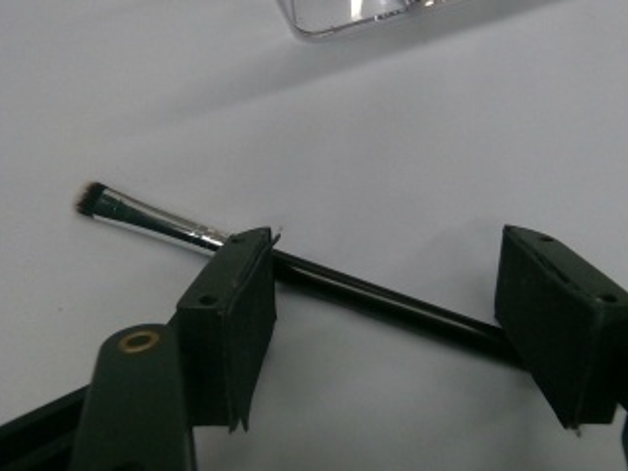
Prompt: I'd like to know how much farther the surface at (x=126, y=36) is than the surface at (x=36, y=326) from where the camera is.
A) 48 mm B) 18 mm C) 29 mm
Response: A) 48 mm

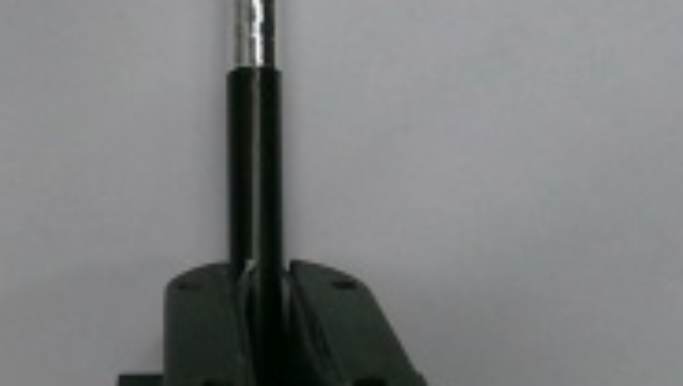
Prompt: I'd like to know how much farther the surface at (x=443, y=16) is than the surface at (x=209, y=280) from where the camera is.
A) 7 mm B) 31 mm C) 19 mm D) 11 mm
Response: B) 31 mm

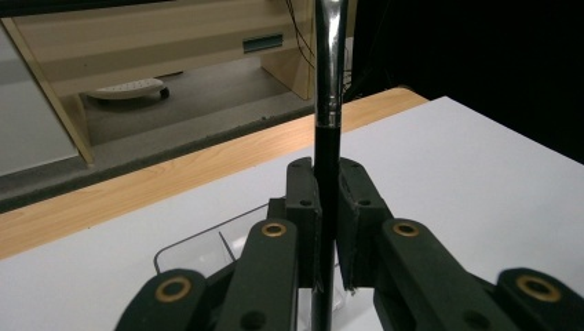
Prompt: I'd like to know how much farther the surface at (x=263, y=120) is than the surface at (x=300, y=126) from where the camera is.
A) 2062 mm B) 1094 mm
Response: B) 1094 mm

